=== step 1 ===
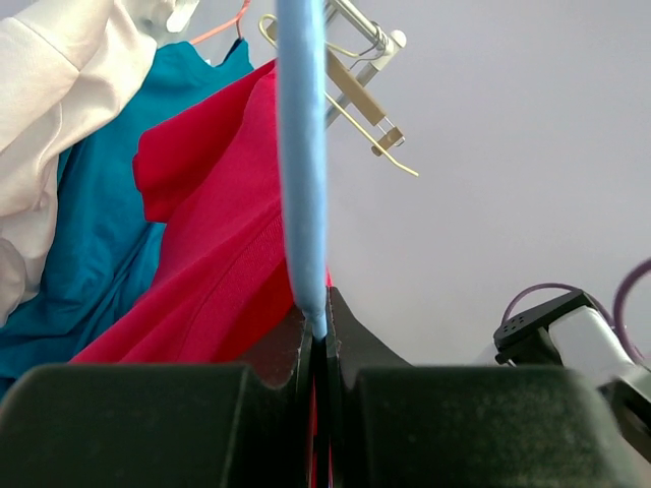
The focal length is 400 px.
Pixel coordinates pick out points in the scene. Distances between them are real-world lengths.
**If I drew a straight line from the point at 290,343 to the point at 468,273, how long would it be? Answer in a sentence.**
The direct distance between the point at 290,343 and the point at 468,273 works out to 76.0 centimeters.

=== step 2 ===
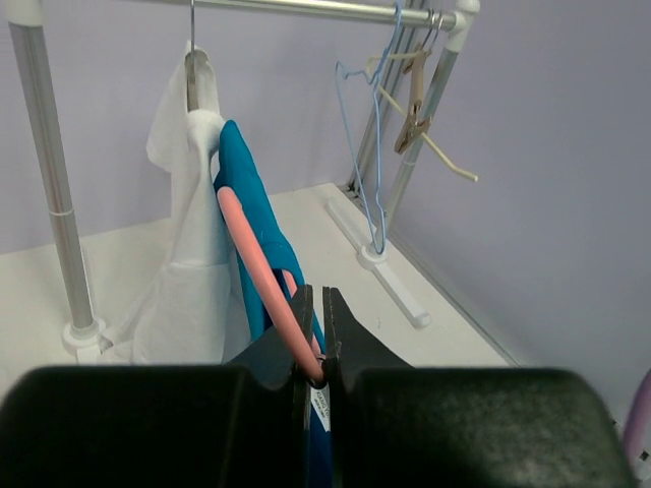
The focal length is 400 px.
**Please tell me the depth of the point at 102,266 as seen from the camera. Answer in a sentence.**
The distance from the camera to the point at 102,266 is 68.4 centimeters.

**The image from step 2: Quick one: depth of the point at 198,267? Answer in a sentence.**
From the look of it, the point at 198,267 is 32.0 centimeters from the camera.

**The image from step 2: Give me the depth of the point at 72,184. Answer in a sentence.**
In camera coordinates, the point at 72,184 has a depth of 64.5 centimeters.

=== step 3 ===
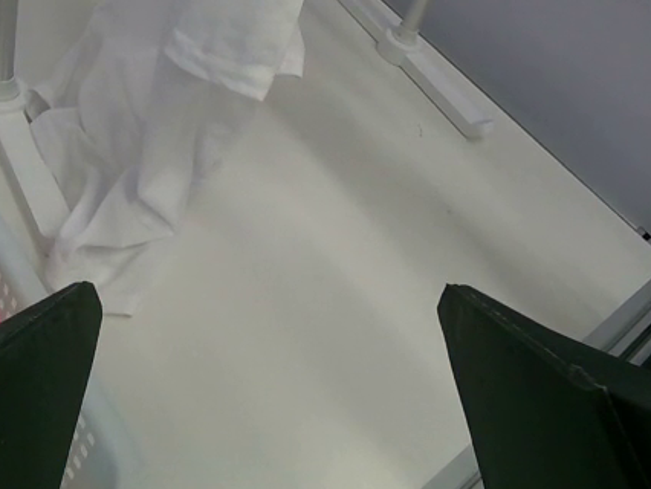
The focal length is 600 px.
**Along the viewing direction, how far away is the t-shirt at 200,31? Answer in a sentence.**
The picture puts the t-shirt at 200,31 at a depth of 31.6 centimeters.

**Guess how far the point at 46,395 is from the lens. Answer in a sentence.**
From the lens, the point at 46,395 is about 11.2 centimeters away.

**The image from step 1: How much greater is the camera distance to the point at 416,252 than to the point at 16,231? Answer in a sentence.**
Along the depth axis, the point at 416,252 lies beyond the point at 16,231 by 49.9 centimeters.

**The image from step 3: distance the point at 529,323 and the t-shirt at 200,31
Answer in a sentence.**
The Euclidean distance from the point at 529,323 to the t-shirt at 200,31 measures 26.1 centimeters.

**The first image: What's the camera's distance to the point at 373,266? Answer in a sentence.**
Measured from the camera, the point at 373,266 is 89.6 centimeters away.

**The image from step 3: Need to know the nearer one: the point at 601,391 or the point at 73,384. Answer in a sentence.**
For the point at 601,391 versus the point at 73,384, closer to the camera is the point at 601,391.

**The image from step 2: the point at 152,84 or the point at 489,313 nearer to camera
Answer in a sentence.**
From the camera's viewpoint, the closer of the point at 152,84 and the point at 489,313 is the point at 152,84.

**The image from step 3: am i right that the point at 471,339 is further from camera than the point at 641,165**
No

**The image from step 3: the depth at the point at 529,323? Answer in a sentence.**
The distance between the camera and the point at 529,323 comes out to 11.6 centimeters.

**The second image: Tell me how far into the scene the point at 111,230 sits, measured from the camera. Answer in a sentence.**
The picture puts the point at 111,230 at a depth of 74.7 centimeters.

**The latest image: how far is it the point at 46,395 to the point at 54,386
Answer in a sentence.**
From the point at 46,395 to the point at 54,386 it is 0.4 centimeters.

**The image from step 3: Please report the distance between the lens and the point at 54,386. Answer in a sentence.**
The z-distance from the camera to the point at 54,386 is 11.6 centimeters.

